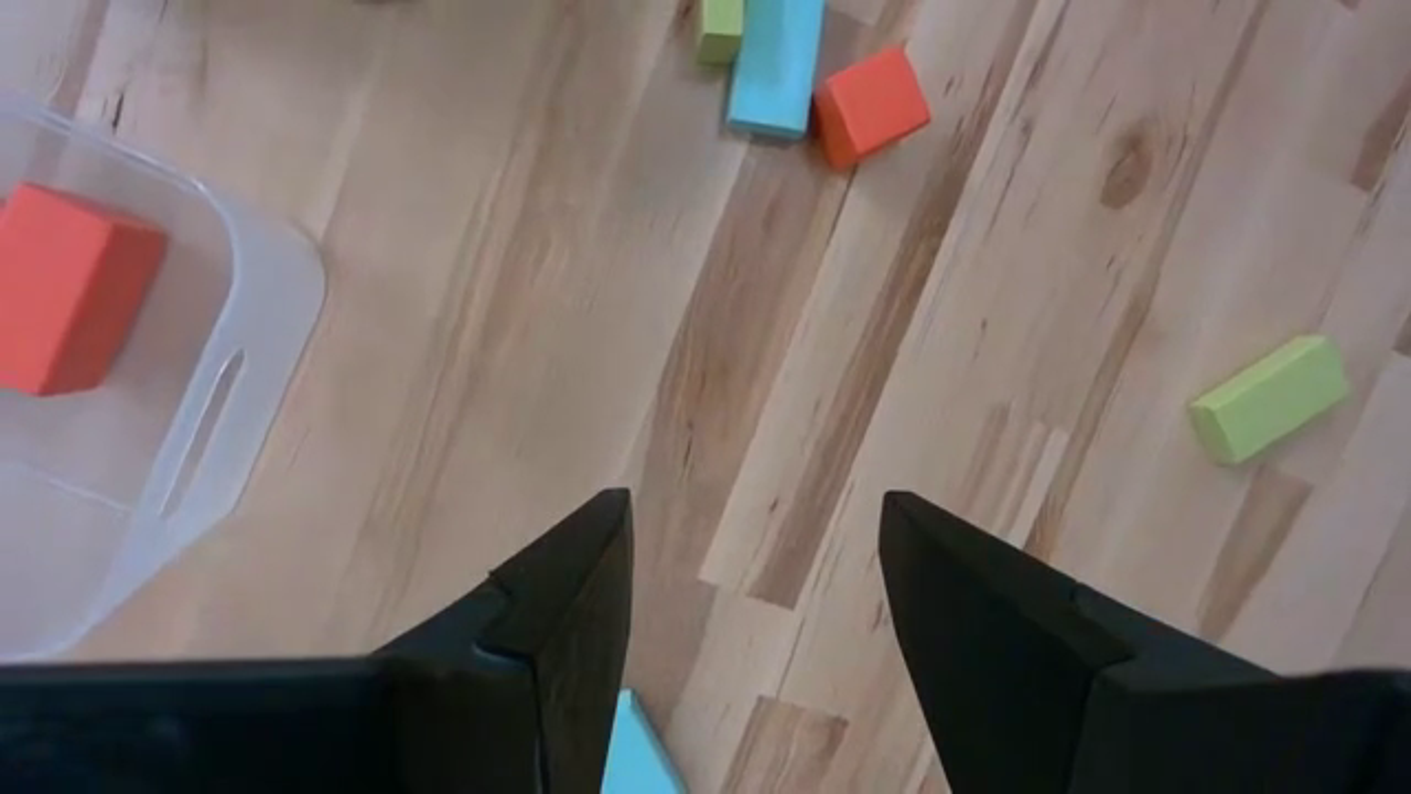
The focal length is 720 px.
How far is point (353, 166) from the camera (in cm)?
25.9
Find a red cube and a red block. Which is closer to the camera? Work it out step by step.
Red cube: pixel (869, 104), depth ≈ 25.2 cm
Red block: pixel (71, 281), depth ≈ 22.1 cm
Comparison: 22.1 < 25.2
Closer to the camera: red block
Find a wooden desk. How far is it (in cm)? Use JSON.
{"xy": [530, 331], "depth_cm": 27.5}
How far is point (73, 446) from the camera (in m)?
0.258
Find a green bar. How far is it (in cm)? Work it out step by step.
Position in the image: (1271, 398)
Endpoints: (1199, 442), (1339, 357)
Size in the image = √((1339 - 1199)² + (442 - 357)²) = 164 px
Real size ≈ 6.7 cm
Distance = focal length · real size / size in the image = 720 · 6.7 / 164 = 29.4 cm
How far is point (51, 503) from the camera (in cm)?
25.9
